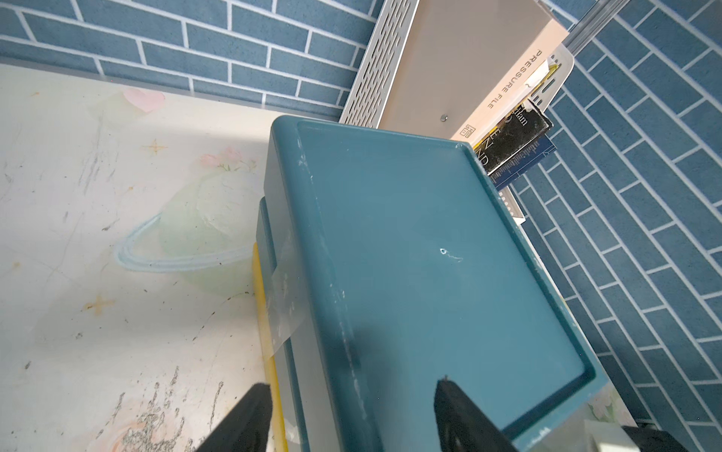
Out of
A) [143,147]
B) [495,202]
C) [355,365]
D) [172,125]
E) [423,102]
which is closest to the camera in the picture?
[355,365]

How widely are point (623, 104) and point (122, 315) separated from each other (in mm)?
912

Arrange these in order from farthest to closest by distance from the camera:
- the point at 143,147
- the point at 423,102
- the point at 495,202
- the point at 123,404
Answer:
1. the point at 143,147
2. the point at 423,102
3. the point at 123,404
4. the point at 495,202

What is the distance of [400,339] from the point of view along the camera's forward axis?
125 millimetres

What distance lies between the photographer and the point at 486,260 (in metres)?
0.181

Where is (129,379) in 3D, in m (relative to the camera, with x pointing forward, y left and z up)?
(0.249, 0.221, -0.128)

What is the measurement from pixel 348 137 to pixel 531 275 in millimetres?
169

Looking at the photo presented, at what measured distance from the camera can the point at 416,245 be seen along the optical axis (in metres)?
0.160

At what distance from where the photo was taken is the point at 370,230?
150 mm

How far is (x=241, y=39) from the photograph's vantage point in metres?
0.418

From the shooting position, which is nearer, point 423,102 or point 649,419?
point 423,102

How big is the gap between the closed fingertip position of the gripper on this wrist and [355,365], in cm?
0.9

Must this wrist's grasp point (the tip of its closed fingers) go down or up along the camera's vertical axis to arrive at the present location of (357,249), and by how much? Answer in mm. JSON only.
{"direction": "up", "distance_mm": 46}

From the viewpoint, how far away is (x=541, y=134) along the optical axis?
0.416 m

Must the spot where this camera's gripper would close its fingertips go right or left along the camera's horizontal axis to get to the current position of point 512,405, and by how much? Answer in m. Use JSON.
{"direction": "right", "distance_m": 0.084}

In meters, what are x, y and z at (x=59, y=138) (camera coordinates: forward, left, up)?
(0.326, 0.378, 0.125)

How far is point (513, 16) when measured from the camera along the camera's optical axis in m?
0.228

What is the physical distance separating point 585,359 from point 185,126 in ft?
1.783

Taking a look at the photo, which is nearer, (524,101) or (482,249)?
(482,249)

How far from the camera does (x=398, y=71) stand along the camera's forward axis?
14.39 inches

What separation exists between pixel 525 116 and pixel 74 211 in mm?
634

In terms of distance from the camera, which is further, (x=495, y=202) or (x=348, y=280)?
(x=495, y=202)

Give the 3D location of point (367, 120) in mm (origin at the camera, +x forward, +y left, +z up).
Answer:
(432, -25, 192)

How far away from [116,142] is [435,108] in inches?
17.05

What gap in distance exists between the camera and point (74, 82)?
1.202ft

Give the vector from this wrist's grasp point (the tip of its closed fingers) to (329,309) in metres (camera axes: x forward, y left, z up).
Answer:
(0.018, 0.010, 0.022)

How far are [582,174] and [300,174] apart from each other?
0.727m
